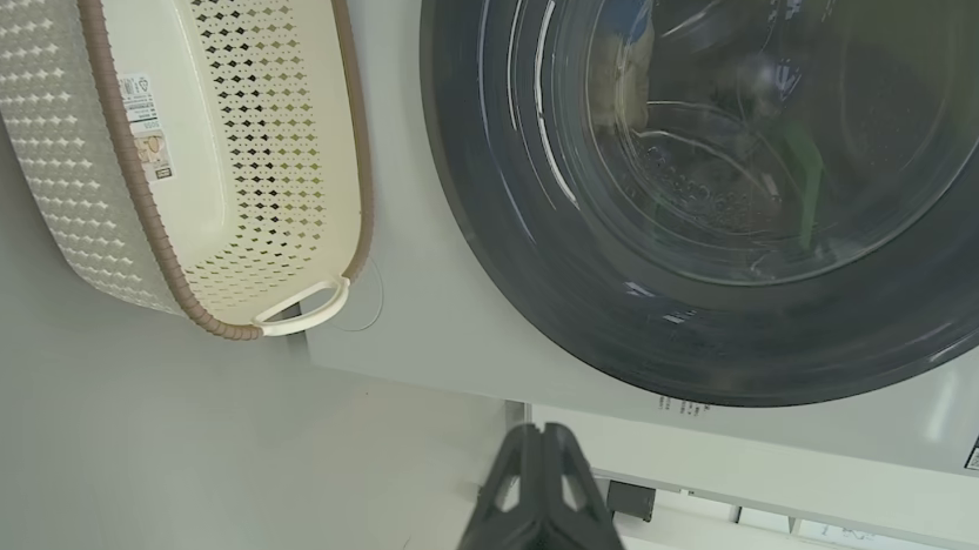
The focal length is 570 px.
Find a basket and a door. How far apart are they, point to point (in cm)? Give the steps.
Basket: at (174, 136), depth: about 48.2 cm
Door: at (822, 335), depth: about 44.4 cm
Difference across the image: about 56.3 cm
Depth difference = 48.2 - 44.4 = 3.8 cm
Straight-line distance = sqrt(difference across the image^2 + depth difference^2) = sqrt(56.3^2 + 3.8^2) = 56.4 cm
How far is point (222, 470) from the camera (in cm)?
58.1
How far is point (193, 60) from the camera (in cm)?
48.6
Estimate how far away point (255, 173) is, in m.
0.532
